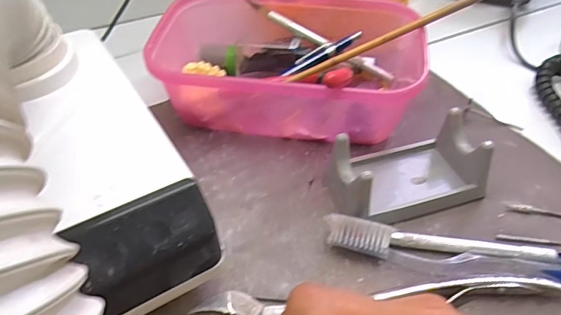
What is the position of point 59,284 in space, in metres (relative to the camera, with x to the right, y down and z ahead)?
(-0.055, 0.032, 0.109)

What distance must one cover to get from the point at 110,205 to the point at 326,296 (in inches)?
4.56

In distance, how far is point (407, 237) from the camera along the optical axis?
261 millimetres

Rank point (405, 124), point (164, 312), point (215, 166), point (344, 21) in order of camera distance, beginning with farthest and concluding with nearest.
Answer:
point (344, 21) → point (405, 124) → point (215, 166) → point (164, 312)

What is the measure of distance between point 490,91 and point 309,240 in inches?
10.11

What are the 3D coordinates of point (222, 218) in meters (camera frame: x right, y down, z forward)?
(-0.037, 0.039, 0.280)

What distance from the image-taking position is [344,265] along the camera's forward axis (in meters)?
0.255

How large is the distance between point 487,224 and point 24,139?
0.843 feet

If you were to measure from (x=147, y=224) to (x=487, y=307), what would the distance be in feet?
0.597

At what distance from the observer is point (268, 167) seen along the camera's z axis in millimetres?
315

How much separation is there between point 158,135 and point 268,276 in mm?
101

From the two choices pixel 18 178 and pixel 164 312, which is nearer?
pixel 18 178

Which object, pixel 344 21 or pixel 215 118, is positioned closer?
pixel 215 118

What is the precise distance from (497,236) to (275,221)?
0.137m

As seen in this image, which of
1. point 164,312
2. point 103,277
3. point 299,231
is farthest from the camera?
point 299,231

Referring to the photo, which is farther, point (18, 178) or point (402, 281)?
point (402, 281)

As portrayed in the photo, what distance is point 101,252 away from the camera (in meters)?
0.194

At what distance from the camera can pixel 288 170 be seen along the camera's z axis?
312mm

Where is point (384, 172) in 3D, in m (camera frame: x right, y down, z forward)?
(0.073, 0.011, 0.310)

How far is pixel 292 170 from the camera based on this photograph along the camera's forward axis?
1.023 ft

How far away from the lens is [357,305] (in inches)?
5.26

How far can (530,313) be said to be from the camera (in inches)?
9.15

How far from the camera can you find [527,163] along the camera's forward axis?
31.4 cm
